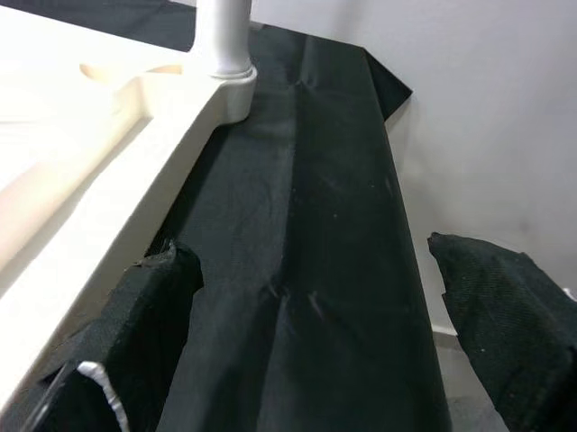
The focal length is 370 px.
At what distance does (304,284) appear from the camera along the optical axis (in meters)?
0.19

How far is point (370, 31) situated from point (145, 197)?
1.651ft

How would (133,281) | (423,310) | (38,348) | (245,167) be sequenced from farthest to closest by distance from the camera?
(245,167)
(423,310)
(38,348)
(133,281)

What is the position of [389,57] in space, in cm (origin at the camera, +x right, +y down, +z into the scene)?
(15.5, -25.8, 58.4)

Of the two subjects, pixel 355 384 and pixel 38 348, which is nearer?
pixel 38 348

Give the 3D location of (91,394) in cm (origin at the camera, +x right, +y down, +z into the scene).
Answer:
(-3.3, 2.9, 6.1)

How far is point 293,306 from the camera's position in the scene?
0.18 metres

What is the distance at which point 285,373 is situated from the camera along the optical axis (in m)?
0.15

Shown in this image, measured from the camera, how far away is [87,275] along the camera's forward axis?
5.60 inches

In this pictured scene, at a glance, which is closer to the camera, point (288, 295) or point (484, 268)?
point (484, 268)

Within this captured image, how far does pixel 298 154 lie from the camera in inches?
10.87

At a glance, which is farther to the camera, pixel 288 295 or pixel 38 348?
pixel 288 295

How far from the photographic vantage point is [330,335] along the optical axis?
173 millimetres

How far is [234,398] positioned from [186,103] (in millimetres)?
199

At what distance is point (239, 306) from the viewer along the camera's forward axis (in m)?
0.17

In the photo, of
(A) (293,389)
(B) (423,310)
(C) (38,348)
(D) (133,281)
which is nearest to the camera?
(D) (133,281)

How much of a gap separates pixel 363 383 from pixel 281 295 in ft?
0.18

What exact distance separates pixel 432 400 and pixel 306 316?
0.07 metres

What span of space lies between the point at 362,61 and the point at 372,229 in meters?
0.33

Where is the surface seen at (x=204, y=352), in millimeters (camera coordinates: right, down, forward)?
(-36, 55, 152)

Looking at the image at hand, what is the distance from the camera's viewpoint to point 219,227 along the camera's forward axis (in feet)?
0.68

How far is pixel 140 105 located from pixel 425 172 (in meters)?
0.59

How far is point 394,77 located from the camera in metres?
0.60
